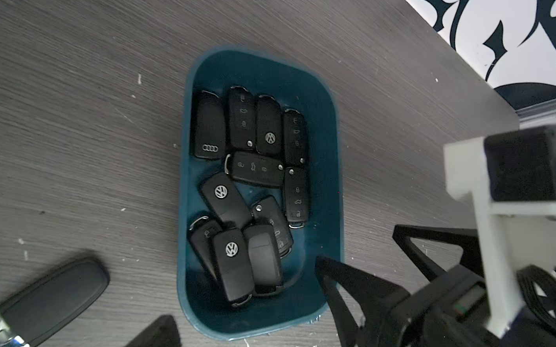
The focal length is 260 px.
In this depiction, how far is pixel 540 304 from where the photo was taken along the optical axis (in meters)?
0.118

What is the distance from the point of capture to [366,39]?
44.8 cm

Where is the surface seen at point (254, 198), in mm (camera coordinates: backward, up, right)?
(-303, -27, -26)

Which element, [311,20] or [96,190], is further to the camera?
[311,20]

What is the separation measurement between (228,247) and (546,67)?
831 mm

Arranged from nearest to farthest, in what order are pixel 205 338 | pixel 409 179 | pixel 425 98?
pixel 205 338, pixel 409 179, pixel 425 98

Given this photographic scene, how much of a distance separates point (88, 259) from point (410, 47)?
585mm

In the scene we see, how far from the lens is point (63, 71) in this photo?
248 millimetres

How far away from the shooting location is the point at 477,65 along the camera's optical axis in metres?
0.637

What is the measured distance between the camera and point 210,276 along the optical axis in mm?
250

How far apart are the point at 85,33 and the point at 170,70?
73mm

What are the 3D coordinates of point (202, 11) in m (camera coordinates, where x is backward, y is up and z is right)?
(-0.317, 0.175, -0.085)

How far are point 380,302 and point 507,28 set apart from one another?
703 mm

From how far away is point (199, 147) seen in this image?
0.264 metres

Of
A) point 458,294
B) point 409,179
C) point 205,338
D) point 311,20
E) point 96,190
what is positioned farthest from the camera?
point 409,179

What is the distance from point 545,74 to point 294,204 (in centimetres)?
75.8

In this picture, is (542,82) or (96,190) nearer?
(96,190)

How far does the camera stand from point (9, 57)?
0.768 ft

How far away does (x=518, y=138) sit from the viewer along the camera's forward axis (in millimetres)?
107

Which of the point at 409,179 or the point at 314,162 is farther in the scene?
the point at 409,179

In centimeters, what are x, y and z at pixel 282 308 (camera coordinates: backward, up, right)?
(-25.9, -12.6, 0.5)

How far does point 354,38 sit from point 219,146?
30.6cm

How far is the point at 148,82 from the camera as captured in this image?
278mm
